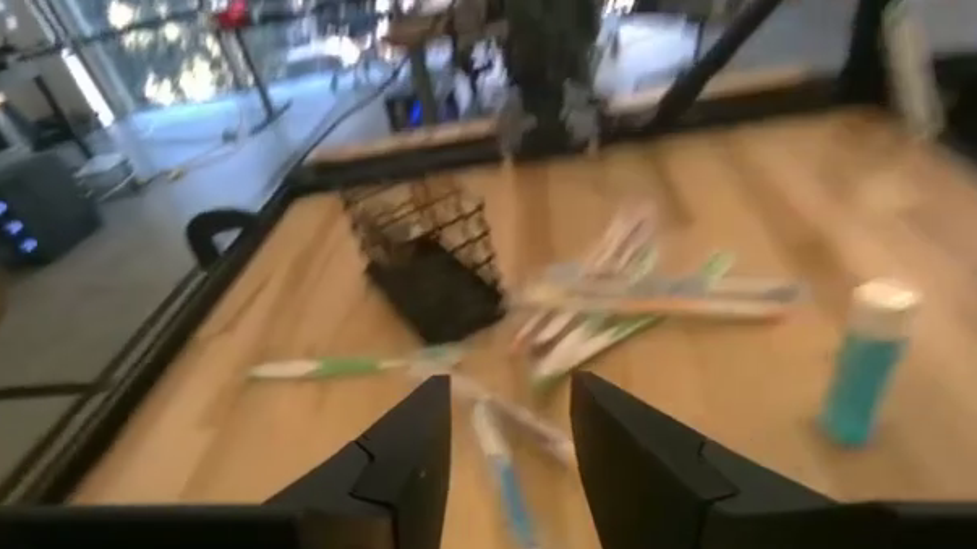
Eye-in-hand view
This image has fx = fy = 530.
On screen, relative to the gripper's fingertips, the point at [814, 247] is higher.
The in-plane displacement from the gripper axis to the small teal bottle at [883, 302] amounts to 18.2 cm to the right and 2.9 cm down.
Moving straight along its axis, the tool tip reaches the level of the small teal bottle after 13.0 cm.
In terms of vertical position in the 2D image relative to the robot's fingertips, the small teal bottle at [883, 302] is further up.
